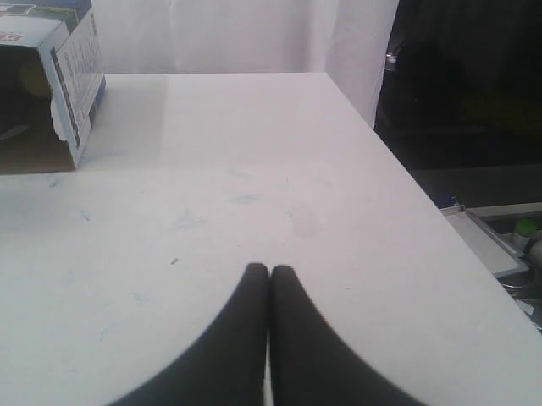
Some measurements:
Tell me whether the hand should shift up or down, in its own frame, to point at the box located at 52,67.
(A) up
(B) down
(A)

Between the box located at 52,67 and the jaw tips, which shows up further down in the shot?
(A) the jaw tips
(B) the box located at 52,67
(A)

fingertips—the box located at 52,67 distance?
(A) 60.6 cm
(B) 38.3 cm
(B)

